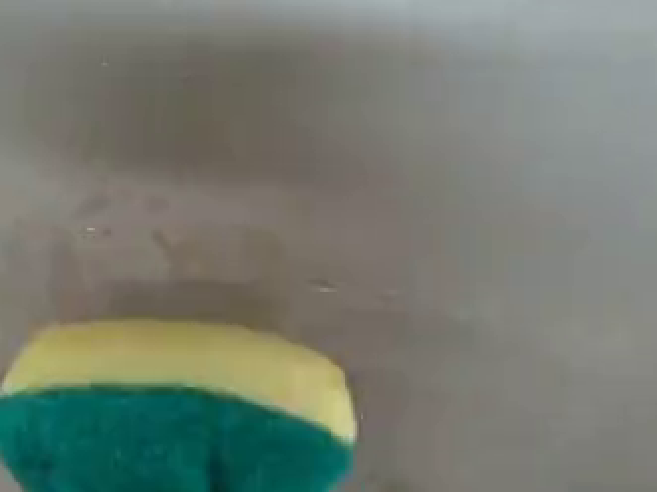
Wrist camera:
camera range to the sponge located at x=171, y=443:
129 mm
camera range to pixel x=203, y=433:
130 mm
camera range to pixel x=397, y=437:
219 mm
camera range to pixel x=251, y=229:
199 mm
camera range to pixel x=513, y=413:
218 mm
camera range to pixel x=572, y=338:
212 mm
